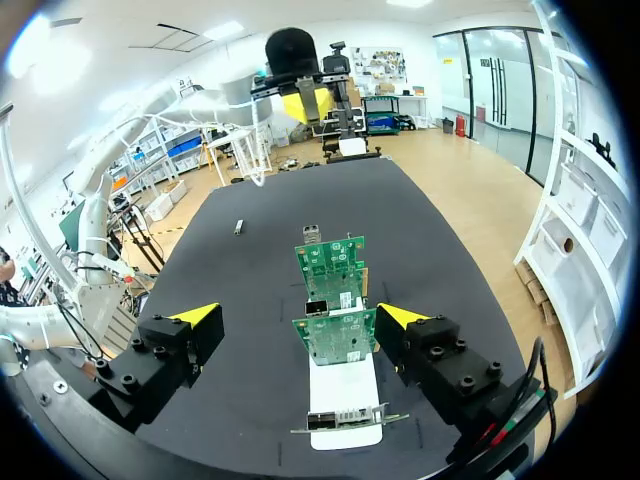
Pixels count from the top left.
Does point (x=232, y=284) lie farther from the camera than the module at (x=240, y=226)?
No
